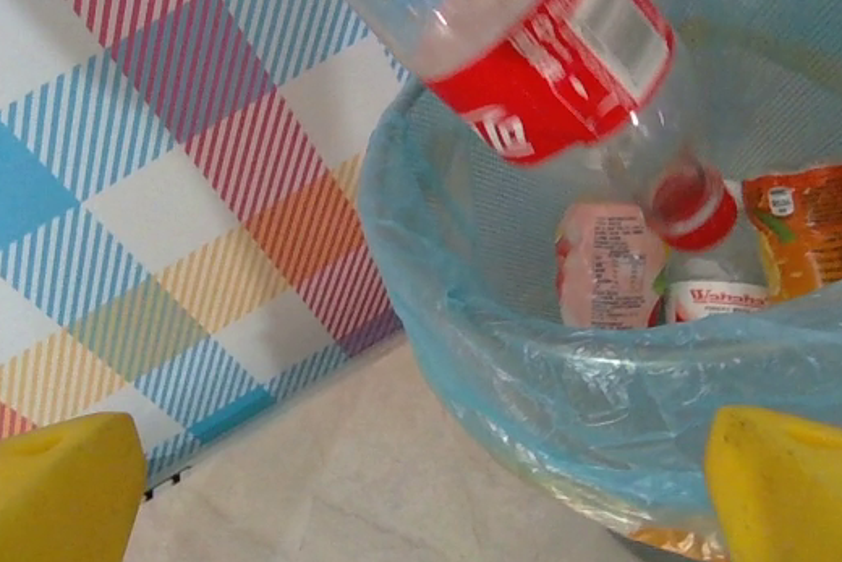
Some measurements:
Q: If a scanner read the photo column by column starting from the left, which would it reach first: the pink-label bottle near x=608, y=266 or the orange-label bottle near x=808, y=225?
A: the pink-label bottle
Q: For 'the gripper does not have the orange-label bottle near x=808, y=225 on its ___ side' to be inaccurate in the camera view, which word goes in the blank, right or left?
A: right
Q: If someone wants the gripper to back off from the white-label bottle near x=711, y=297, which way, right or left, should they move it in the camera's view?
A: left
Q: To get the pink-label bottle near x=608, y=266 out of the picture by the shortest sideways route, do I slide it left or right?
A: right
